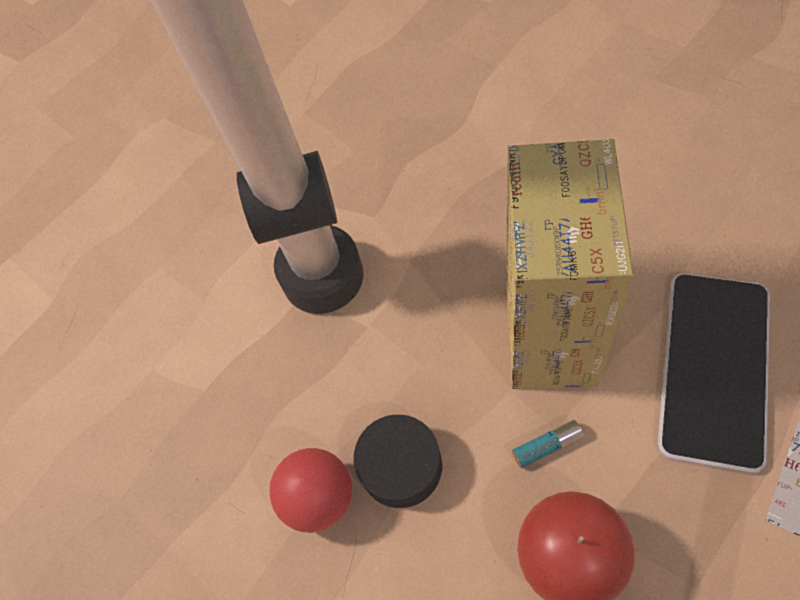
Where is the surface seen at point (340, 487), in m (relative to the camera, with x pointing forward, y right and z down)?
(0.512, -0.040, 0.125)

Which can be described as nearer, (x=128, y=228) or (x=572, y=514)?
(x=572, y=514)

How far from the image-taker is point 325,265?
58.5 cm

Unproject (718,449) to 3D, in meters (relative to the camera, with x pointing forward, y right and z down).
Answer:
(0.529, 0.219, 0.103)

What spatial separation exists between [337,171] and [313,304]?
0.144 m

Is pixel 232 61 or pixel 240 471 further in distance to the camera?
pixel 240 471

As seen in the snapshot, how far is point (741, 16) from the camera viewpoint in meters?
0.709

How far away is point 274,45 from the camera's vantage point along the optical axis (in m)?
0.763

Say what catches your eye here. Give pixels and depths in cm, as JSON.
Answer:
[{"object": "phone", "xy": [716, 374], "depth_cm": 55.3}, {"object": "cap", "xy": [398, 461], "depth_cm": 53.2}]

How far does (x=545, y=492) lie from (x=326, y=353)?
0.645ft

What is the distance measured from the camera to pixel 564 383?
22.14 inches

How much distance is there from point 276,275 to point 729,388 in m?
0.347

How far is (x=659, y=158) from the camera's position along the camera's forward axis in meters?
0.651

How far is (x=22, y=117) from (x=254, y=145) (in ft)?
1.442

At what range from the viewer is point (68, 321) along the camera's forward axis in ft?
2.124

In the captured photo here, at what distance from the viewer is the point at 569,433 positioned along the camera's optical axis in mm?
541

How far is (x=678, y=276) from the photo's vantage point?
59.1 centimetres

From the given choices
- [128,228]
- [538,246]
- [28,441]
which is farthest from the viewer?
[128,228]
